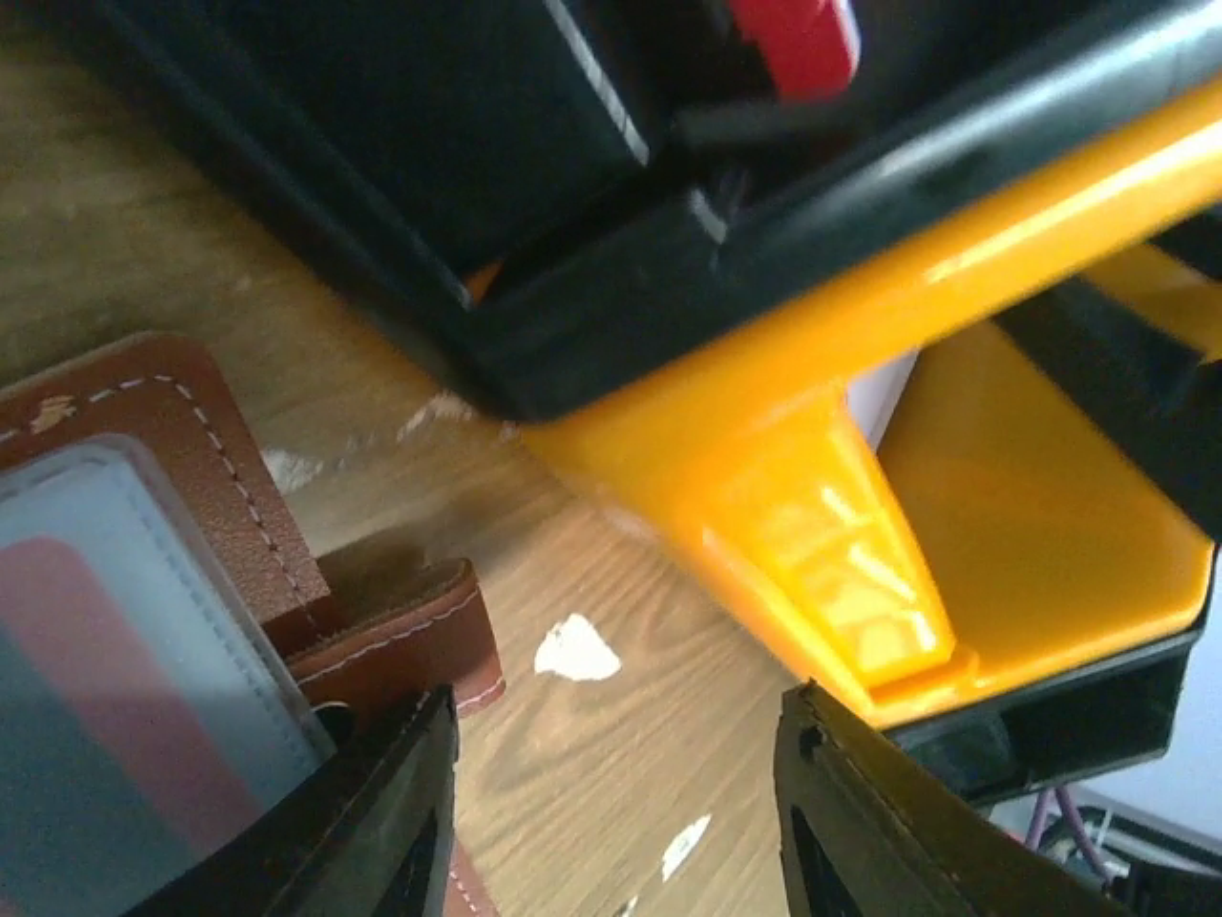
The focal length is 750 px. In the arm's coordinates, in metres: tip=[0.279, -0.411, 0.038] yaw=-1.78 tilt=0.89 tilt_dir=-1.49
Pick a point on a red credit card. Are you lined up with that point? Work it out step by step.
Red credit card: at (808, 39)
Spot straight below the gripper: (483, 675)
Gap right in the image ≈ -0.018 m, after correcting for the viewing angle (in raw pixels, the point is right of the landing spot)
Gap up in the image ≈ 0.070 m
Image right, in the arm's axes = (cos(yaw), sin(yaw)) = (cos(-1.78), sin(-1.78)) = (-0.208, -0.978)
Image up, in the arm's axes = (-sin(yaw), cos(yaw)) = (0.978, -0.208)
Move = gap right * image right + gap up * image up = -0.018 * (-0.208, -0.978) + 0.070 * (0.978, -0.208) = (0.072, 0.003) m
New position = tip + move = (0.279, -0.411) + (0.072, 0.003) = (0.351, -0.408) m
Distance to move = sqrt(0.072^2 + 0.003^2) = 0.072 m
Lined up (within 0.02 m)? 0.072 >= 0.02, so no
